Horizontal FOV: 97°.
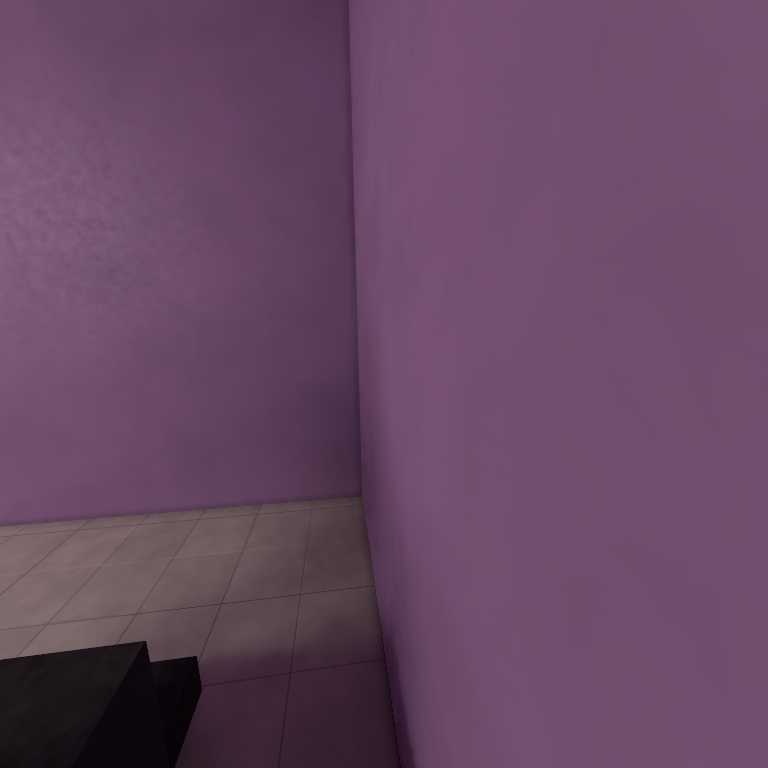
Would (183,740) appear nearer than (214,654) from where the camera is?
Yes

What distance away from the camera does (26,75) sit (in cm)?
144.2

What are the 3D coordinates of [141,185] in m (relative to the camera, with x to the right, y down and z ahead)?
(-1.139, -0.932, 1.580)

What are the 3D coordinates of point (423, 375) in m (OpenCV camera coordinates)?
(0.054, -0.012, 0.457)

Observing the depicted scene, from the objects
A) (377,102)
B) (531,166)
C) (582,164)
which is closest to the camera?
(582,164)

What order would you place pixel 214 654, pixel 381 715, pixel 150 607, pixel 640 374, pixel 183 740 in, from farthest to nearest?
pixel 150 607 → pixel 214 654 → pixel 381 715 → pixel 183 740 → pixel 640 374

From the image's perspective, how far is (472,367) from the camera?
0.289 m

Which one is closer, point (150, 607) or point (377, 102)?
point (377, 102)

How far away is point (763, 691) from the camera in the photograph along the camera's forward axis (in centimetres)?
9.4

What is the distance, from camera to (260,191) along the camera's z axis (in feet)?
5.423

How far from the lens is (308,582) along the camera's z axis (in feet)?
4.604

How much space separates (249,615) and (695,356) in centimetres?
155.8

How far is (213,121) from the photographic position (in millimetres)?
1568

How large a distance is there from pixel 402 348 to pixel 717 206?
1.644ft

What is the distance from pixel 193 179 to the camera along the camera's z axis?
1.604 meters

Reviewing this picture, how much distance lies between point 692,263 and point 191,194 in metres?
2.019

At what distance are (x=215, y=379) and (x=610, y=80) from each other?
194.3 cm

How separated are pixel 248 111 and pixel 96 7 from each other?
2.243 ft

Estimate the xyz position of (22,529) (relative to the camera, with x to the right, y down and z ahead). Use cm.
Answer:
(-190.8, 76.8, 177.6)

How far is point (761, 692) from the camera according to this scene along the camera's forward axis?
95 millimetres

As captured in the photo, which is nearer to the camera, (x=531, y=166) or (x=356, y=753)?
(x=531, y=166)

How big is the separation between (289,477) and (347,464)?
0.345 m

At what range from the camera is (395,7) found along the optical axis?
0.542 m
